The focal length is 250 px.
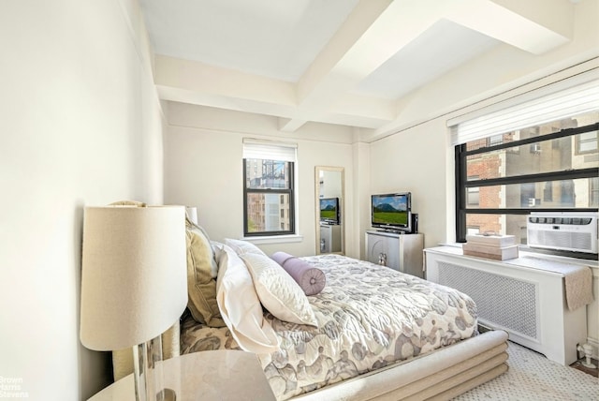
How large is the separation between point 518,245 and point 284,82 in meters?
2.94

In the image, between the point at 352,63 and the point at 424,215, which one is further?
the point at 424,215

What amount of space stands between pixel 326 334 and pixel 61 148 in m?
1.34

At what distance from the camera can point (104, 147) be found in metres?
1.02

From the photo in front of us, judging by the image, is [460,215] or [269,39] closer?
[269,39]

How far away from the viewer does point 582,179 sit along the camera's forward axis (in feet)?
6.91

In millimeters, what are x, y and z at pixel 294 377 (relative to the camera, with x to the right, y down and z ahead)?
(-25, 844, 1187)

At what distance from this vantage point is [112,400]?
0.77m

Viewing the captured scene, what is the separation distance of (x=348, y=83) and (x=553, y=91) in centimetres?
176

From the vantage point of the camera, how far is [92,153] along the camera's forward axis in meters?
0.90

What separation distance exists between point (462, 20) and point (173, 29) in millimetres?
2175

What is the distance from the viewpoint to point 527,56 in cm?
216

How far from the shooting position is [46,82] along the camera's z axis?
0.64 m

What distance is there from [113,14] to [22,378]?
1.49 meters

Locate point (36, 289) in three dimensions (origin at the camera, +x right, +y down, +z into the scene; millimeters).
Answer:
(-612, 208, 576)

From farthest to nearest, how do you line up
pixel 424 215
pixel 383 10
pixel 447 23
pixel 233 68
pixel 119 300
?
pixel 424 215, pixel 233 68, pixel 447 23, pixel 383 10, pixel 119 300

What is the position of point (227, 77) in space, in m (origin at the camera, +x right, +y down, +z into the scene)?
(-0.76, -1.31, 2.64)

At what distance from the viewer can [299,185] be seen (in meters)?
4.00

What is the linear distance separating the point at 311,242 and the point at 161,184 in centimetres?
234

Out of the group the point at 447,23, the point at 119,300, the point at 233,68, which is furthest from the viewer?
the point at 233,68

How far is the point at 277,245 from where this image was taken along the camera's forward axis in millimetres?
3811

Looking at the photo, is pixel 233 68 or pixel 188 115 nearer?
pixel 233 68

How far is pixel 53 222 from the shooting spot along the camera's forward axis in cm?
64
